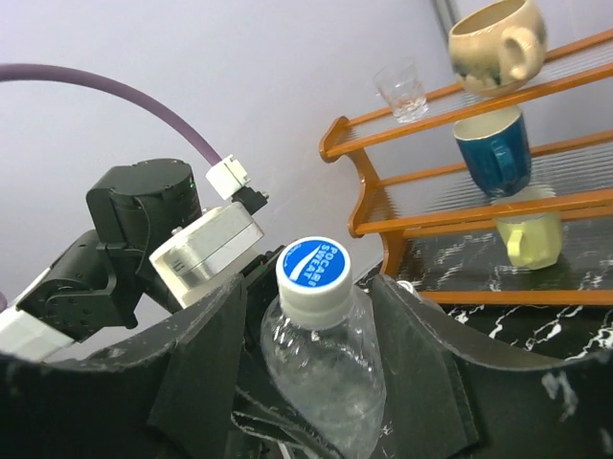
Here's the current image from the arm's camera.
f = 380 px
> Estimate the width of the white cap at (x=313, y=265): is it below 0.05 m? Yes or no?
yes
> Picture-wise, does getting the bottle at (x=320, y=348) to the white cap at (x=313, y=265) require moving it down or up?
up
